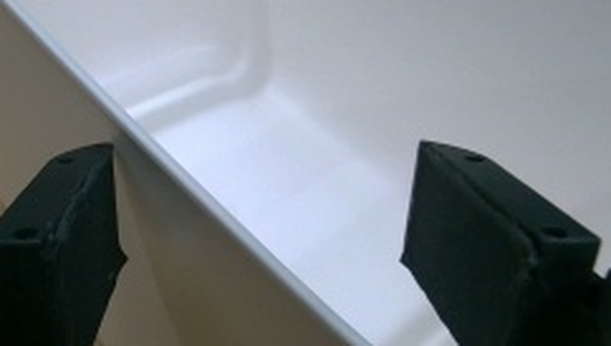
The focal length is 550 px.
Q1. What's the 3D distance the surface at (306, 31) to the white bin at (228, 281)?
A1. approx. 23.6 centimeters

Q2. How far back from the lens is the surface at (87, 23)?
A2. approx. 26.9 centimeters

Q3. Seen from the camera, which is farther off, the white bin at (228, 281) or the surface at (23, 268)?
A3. the white bin at (228, 281)

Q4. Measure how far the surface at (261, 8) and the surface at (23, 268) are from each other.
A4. approx. 27.1 centimeters

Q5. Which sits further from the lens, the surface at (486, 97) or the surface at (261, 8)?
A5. the surface at (261, 8)

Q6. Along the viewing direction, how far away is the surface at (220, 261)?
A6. approx. 9.4 centimeters

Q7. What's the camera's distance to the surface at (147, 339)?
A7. approx. 15.2 centimeters

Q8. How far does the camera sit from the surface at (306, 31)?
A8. approx. 30.9 centimeters

